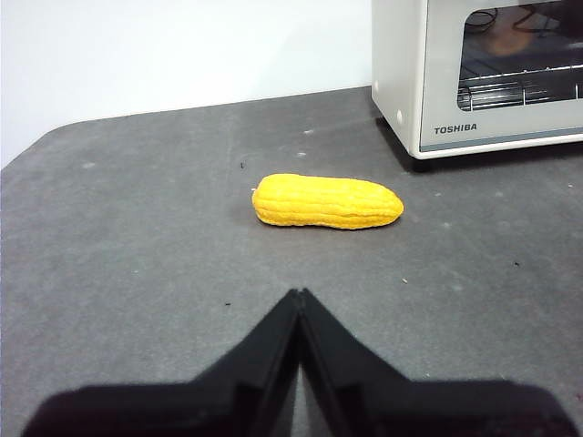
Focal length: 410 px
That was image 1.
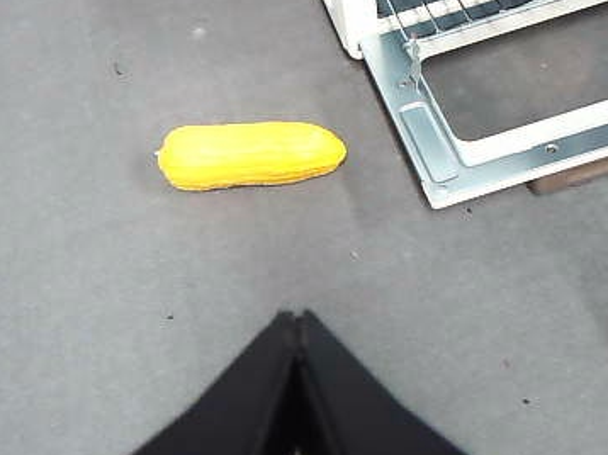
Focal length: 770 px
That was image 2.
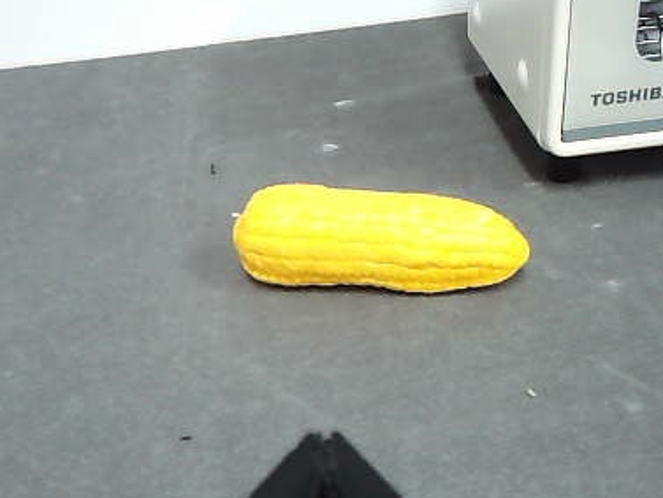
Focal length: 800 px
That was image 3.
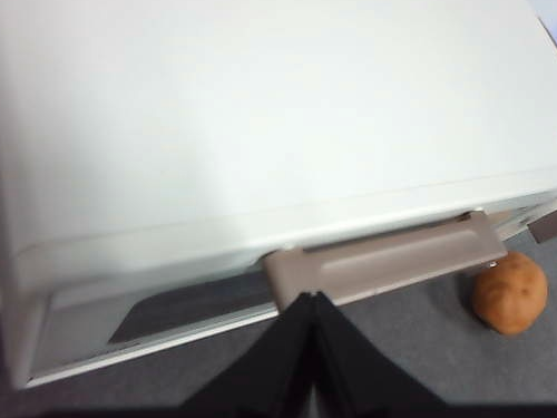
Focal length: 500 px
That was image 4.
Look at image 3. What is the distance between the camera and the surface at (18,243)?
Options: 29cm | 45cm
45cm
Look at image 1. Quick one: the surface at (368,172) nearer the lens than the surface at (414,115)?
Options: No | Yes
No
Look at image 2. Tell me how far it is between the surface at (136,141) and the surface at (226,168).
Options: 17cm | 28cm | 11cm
11cm
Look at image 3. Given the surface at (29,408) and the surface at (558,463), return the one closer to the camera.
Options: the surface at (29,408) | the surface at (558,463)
the surface at (558,463)
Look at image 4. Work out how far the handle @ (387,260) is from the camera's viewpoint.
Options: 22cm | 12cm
22cm
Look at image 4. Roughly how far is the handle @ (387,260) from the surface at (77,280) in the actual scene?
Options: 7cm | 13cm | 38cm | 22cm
13cm
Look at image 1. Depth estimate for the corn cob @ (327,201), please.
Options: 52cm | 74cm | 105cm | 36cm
36cm
